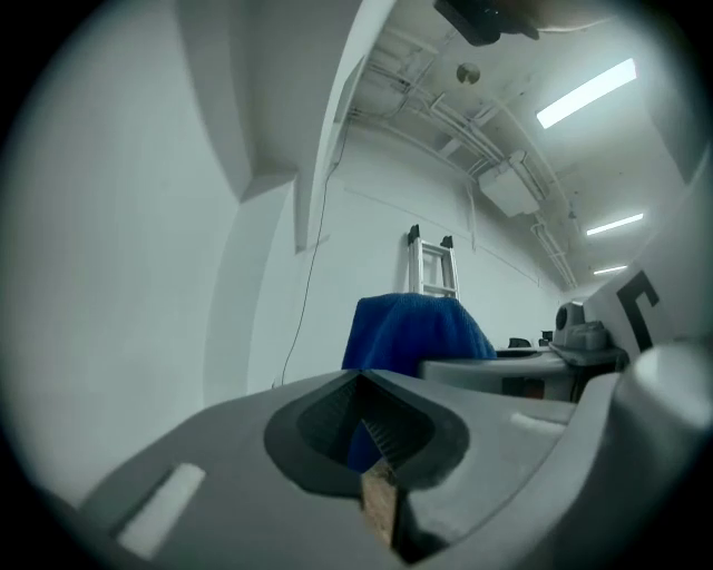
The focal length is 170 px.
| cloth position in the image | (410,330) |
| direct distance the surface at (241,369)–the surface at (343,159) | 1.72 metres |
